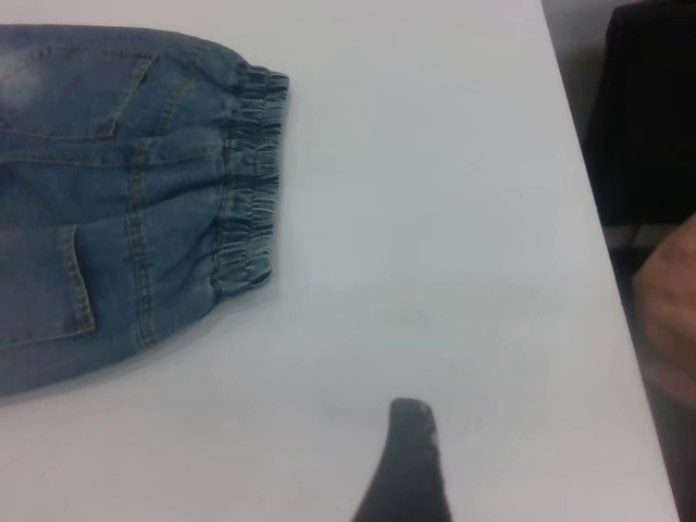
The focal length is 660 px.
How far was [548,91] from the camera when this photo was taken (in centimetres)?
56.4

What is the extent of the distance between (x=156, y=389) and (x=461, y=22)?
0.428 meters

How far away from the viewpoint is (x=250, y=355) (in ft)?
1.455

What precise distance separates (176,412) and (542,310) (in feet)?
0.826

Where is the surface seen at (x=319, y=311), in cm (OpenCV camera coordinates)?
(-1.6, 3.1, 45.9)

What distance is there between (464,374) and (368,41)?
1.097ft

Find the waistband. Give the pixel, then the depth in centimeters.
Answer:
(250,186), 50.9 centimeters

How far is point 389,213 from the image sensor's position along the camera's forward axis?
1.646 ft

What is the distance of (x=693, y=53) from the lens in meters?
0.726

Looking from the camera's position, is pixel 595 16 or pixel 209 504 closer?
pixel 209 504

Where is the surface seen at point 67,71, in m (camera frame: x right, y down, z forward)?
(-0.232, -0.166, 0.566)

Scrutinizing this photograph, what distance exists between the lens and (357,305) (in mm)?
460

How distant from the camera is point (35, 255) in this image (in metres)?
0.469

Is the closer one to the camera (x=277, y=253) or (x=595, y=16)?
(x=277, y=253)

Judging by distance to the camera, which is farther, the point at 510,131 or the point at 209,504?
the point at 510,131

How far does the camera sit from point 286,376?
434mm

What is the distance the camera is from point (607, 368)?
42.9cm

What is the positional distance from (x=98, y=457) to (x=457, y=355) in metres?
0.235
